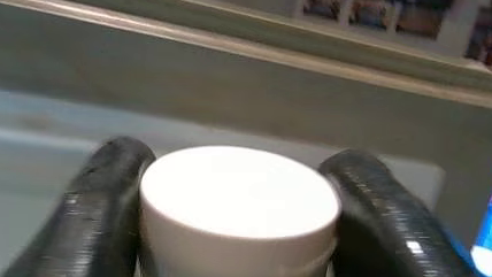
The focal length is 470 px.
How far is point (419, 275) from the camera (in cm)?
6.1
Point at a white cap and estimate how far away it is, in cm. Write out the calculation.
Location: (237, 217)
Opposite edges: (141, 236), (332, 236)
Size in the image = 332 - 141 = 191 px
Physical size ~ 3.1 cm
Distance from the camera = focal length * physical size / size in the image = 470 * 3.1 / 191 = 7.6 cm
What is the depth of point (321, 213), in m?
0.076
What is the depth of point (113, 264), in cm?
6.4
